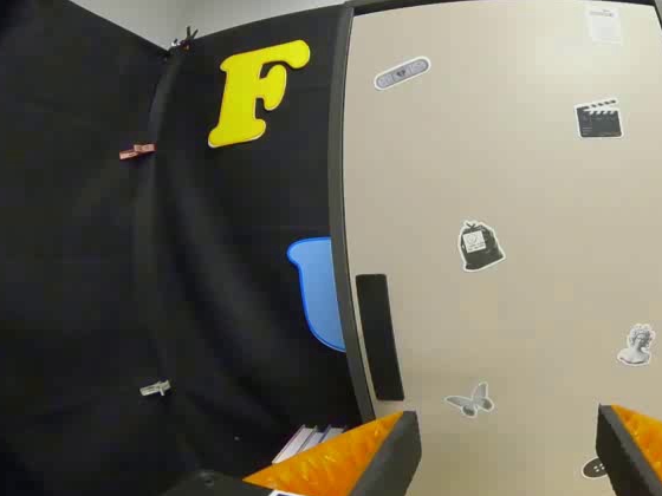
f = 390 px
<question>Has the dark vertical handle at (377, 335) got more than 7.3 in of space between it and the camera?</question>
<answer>Yes.</answer>
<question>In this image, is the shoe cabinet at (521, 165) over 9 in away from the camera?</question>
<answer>Yes.</answer>
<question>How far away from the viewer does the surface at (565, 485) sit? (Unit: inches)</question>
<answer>About 12.6 in.</answer>
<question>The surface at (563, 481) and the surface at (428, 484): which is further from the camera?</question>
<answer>The surface at (428, 484).</answer>
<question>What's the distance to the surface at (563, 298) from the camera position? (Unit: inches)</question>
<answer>About 12.4 in.</answer>
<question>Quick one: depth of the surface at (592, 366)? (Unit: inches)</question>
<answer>About 12.0 in.</answer>
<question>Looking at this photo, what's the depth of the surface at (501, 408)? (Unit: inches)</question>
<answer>About 13.7 in.</answer>
